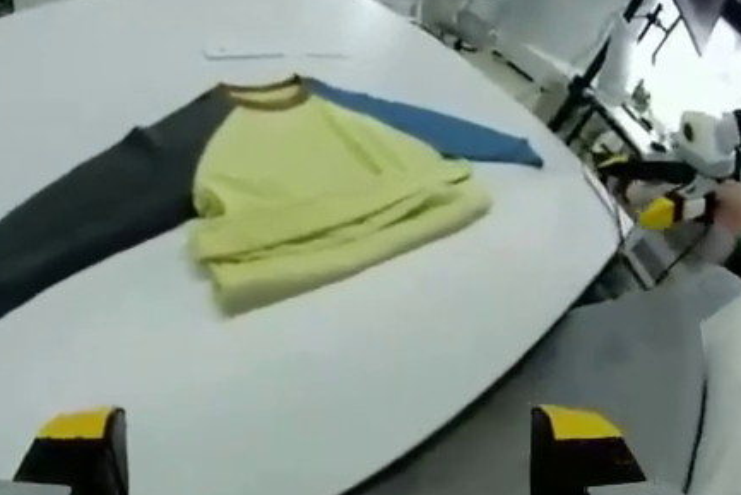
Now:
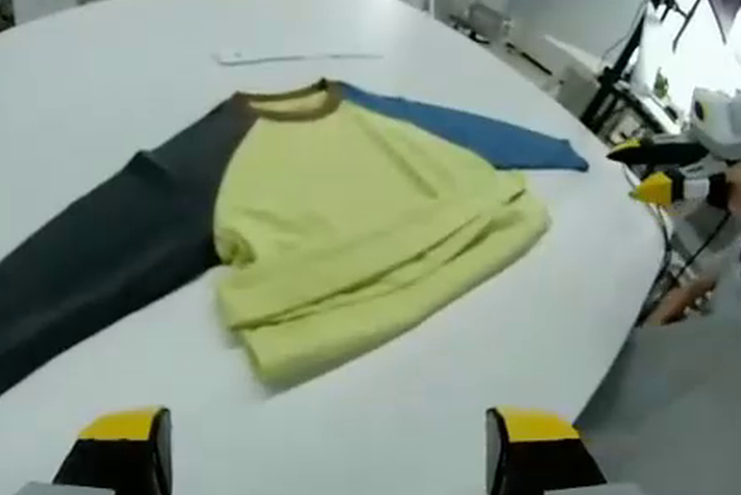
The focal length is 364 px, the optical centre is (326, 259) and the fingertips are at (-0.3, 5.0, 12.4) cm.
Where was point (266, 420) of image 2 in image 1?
[224, 341]
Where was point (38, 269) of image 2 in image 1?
[45, 217]
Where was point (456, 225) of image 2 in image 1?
[396, 197]
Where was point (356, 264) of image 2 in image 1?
[306, 221]
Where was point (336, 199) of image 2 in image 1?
[295, 172]
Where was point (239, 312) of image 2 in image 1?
[207, 250]
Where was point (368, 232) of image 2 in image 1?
[318, 197]
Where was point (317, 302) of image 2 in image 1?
[272, 248]
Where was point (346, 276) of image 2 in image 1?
[297, 229]
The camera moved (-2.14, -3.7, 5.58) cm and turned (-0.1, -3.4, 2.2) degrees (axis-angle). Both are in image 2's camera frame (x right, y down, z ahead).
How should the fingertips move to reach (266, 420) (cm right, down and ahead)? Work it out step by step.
In image 1: (224, 341)
Lens distortion: too large to triangulate
Depth: about 19.6 cm
Right of the camera: about -3.5 cm
Down from the camera: about 9.4 cm
From the fingertips = (right, down, depth) - fingertips = (-3.5, 9.4, 19.6) - (-0.3, 5.0, 12.4) = (-3.2, 4.4, 7.2) cm
Between the fingers? no
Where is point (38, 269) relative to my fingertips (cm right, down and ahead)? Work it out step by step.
In image 1: (45, 217)
Lens distortion: too large to triangulate
Depth: about 21.1 cm
Right of the camera: about -21.8 cm
Down from the camera: about 0.8 cm
From the fingertips = (right, down, depth) - fingertips = (-21.8, 0.8, 21.1) - (-0.3, 5.0, 12.4) = (-21.5, -4.2, 8.7) cm
Between the fingers? no
